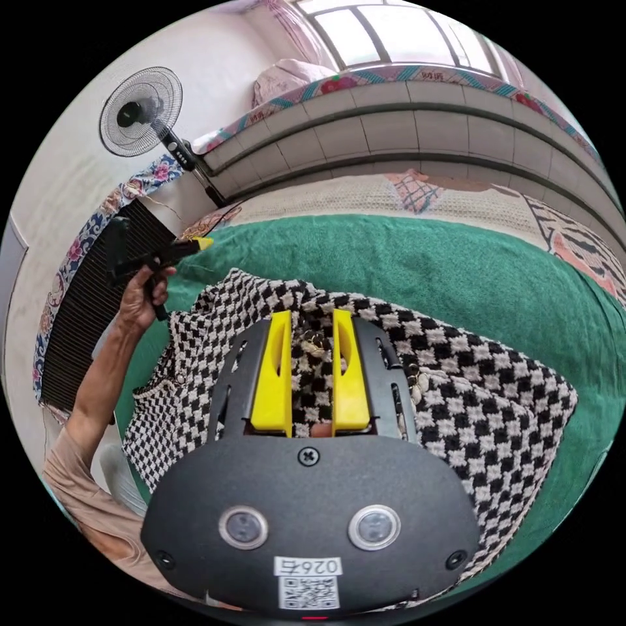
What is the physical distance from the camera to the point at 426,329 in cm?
18.6

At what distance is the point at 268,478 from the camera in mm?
39

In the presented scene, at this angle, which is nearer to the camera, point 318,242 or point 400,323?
point 400,323

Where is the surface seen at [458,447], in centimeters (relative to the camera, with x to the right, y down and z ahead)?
(14.3, 13.0, 12.3)

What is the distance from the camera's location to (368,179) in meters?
0.465

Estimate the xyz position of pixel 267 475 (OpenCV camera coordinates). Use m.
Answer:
(-0.014, 0.045, 0.040)

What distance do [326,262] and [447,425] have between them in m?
0.291

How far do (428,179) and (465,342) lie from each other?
0.487 metres

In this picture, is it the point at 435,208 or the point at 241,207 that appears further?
the point at 241,207

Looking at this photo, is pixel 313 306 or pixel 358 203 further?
pixel 358 203

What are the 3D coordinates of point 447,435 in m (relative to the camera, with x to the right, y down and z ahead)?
(0.133, 0.118, 0.134)

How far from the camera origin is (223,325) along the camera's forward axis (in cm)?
31.2

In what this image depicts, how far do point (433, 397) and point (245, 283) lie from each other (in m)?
0.319

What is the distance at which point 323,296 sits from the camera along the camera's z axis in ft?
0.786

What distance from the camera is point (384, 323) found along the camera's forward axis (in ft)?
0.668

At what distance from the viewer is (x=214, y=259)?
1.709 feet

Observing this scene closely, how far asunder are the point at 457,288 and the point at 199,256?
2.430ft

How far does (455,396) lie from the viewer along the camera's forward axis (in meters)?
0.149

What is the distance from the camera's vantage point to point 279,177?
1.054 m

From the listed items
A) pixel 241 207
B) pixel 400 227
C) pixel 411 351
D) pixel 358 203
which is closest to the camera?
pixel 411 351

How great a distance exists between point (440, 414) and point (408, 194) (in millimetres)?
472

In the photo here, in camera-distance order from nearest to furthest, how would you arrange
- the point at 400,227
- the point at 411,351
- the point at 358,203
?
the point at 411,351
the point at 400,227
the point at 358,203

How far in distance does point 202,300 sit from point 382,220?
0.414 m
